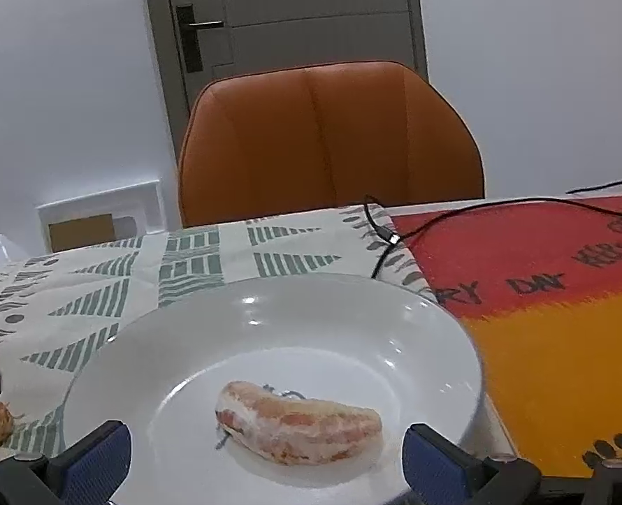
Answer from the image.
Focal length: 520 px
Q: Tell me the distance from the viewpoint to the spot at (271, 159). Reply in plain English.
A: Along the camera's viewing axis, the spot at (271, 159) is 801 mm out.
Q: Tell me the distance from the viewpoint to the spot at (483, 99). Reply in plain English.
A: Along the camera's viewing axis, the spot at (483, 99) is 1346 mm out.
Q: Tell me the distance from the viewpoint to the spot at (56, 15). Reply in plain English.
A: Along the camera's viewing axis, the spot at (56, 15) is 1486 mm out.
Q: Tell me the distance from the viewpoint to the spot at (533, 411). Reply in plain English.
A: Along the camera's viewing axis, the spot at (533, 411) is 255 mm out.
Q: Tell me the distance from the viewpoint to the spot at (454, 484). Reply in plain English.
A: Along the camera's viewing axis, the spot at (454, 484) is 101 mm out.
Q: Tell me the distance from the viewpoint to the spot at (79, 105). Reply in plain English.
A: Along the camera's viewing axis, the spot at (79, 105) is 1607 mm out.
